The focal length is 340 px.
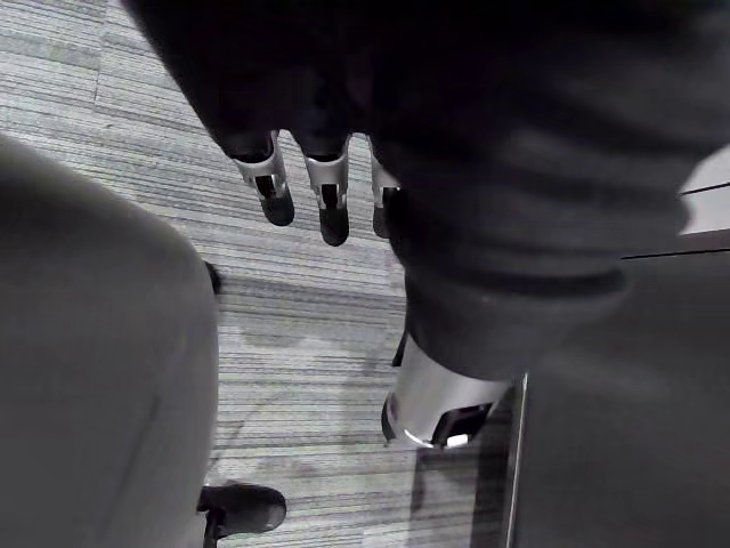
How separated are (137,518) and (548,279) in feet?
0.475

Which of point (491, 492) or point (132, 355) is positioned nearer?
point (132, 355)

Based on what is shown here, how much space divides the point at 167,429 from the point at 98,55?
62.3 centimetres

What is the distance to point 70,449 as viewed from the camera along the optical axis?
89mm

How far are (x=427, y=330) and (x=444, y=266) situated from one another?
0.030m

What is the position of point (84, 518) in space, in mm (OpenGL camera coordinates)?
(-78, -63, -93)

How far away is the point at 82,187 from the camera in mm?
106

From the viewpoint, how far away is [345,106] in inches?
2.54

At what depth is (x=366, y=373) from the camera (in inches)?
23.92

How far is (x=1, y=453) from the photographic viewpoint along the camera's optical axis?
74mm

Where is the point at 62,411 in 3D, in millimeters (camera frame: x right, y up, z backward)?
(-78, -31, -86)

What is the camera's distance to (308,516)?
0.589m

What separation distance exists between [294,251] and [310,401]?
250mm

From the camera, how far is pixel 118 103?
50.2cm

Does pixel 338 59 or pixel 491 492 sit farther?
pixel 491 492

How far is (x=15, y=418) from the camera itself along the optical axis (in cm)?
7.5

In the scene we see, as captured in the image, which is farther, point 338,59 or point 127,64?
point 127,64

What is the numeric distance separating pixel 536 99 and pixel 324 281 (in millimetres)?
551

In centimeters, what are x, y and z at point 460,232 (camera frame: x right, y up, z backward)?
(1.5, 0.9, -6.0)

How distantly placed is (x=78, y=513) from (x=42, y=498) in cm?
1.4

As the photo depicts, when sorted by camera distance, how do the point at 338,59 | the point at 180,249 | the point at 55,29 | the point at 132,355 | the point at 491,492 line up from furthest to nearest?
1. the point at 491,492
2. the point at 55,29
3. the point at 180,249
4. the point at 132,355
5. the point at 338,59

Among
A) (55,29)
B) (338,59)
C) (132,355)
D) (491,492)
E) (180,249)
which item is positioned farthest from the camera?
(491,492)

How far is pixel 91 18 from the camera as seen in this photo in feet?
1.615
